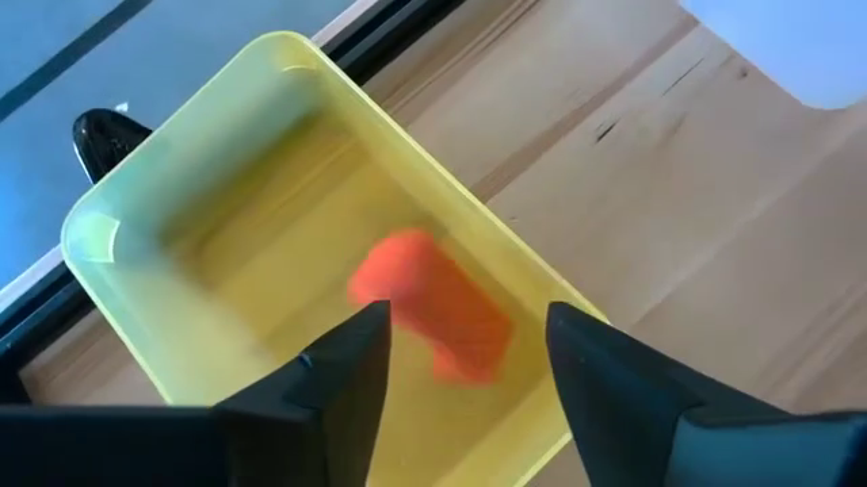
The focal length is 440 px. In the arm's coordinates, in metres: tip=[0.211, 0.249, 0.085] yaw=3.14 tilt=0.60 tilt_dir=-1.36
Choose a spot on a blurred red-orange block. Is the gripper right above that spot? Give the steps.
Blurred red-orange block: at (434, 305)
Going straight down, the gripper lands at: (488, 337)
Error right in the image: about -0.023 m
Error up in the image: about 0.013 m
Image right, in the arm's axes = (cos(yaw), sin(yaw)) = (cos(3.14), sin(3.14)) = (-1.000, 0.002)
Image up, in the arm's axes = (-sin(yaw), cos(yaw)) = (-0.002, -1.000)
Move = error right * image right + error up * image up = -0.023 * (-1.000, 0.002) + 0.013 * (-0.002, -1.000) = (0.023, -0.013) m
New position = tip + move = (0.211, 0.249) + (0.023, -0.013) = (0.234, 0.236) m
Length of the move = sqrt(0.023^2 + (-0.013)^2) = 0.026 m
Lined up (within 0.02 m)? 0.026 >= 0.02, so no
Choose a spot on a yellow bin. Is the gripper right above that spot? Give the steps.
Yellow bin: at (95, 230)
Going straight down, the gripper lands at: (488, 337)
Error right in the image: about -0.159 m
Error up in the image: about 0.042 m
Image right, in the arm's axes = (cos(yaw), sin(yaw)) = (cos(3.14), sin(3.14)) = (-1.000, 0.002)
Image up, in the arm's axes = (-sin(yaw), cos(yaw)) = (-0.002, -1.000)
Move = error right * image right + error up * image up = -0.159 * (-1.000, 0.002) + 0.042 * (-0.002, -1.000) = (0.159, -0.042) m
New position = tip + move = (0.211, 0.249) + (0.159, -0.042) = (0.370, 0.207) m
Length of the move = sqrt(0.159^2 + (-0.042)^2) = 0.164 m
Lined up (within 0.02 m)? 0.164 >= 0.02, so no
